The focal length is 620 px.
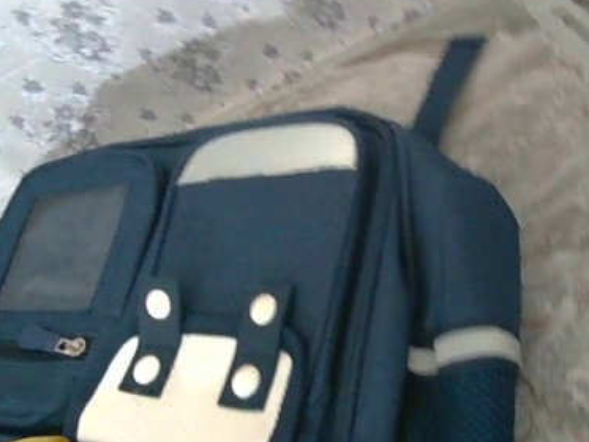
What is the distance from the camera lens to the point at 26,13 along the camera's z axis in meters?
0.463

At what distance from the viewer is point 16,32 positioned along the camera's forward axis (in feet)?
1.547

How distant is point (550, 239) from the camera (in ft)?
1.021

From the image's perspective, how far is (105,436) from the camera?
10.75 inches

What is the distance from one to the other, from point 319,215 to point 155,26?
0.265 m

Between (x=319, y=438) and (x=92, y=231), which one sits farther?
(x=92, y=231)

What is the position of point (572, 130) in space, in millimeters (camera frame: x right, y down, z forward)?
(166, -55, 351)

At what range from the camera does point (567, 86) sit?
1.234ft

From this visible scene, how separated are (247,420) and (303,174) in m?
0.125

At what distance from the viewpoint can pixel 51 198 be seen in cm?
40.5

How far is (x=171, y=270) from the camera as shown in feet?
1.063

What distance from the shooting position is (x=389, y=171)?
0.299 m

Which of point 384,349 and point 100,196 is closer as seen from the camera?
point 384,349

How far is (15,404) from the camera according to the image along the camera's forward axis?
0.317m

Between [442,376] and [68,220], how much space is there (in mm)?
252

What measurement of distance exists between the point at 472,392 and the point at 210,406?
0.351 ft

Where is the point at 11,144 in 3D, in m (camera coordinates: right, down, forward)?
(-0.224, -0.061, 0.528)

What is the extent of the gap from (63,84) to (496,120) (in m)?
0.330

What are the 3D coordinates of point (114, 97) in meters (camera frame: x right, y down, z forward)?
(-0.141, -0.099, 0.516)

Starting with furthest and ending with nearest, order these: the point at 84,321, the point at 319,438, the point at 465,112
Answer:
the point at 465,112 > the point at 84,321 > the point at 319,438

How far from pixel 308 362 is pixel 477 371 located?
6.7cm

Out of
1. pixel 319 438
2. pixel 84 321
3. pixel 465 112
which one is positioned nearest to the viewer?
pixel 319 438

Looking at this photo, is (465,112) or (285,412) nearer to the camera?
(285,412)
